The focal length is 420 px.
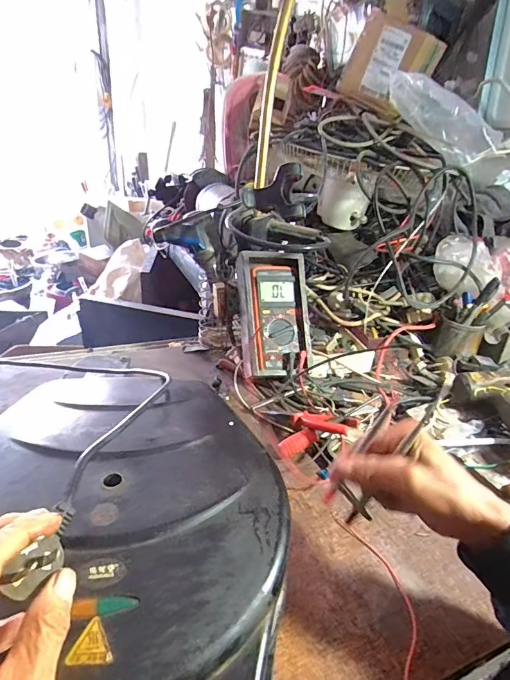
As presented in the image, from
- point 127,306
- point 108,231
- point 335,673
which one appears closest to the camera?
point 335,673

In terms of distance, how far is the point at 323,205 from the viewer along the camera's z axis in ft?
3.700

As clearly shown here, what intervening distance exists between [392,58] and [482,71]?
0.336m

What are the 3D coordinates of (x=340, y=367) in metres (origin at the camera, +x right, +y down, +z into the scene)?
(0.152, 0.049, 0.741)

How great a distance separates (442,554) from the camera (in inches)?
18.19

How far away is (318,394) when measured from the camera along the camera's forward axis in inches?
27.53

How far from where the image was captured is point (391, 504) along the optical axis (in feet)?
1.213

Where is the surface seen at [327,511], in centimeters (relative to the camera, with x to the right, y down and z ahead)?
(8.6, 20.3, 49.2)

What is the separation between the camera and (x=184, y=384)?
1.704 ft

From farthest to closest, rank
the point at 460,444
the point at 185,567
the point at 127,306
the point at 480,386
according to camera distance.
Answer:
the point at 127,306, the point at 480,386, the point at 460,444, the point at 185,567

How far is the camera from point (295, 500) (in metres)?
0.505

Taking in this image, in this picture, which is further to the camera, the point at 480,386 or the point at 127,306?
the point at 127,306

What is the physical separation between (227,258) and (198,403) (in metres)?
0.392

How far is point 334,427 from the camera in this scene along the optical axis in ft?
1.782

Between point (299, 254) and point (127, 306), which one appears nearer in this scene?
point (299, 254)

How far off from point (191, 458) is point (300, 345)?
1.124 feet

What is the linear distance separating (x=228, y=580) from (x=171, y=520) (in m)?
0.063

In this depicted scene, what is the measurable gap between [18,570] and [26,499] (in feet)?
0.368

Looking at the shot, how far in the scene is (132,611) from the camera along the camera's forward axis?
27.5 cm

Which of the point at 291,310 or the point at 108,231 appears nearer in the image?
the point at 291,310

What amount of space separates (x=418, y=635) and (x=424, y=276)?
2.437 ft

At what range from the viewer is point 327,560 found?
442 millimetres

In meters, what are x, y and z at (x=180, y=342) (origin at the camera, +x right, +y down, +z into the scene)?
(-0.148, 0.006, 0.829)
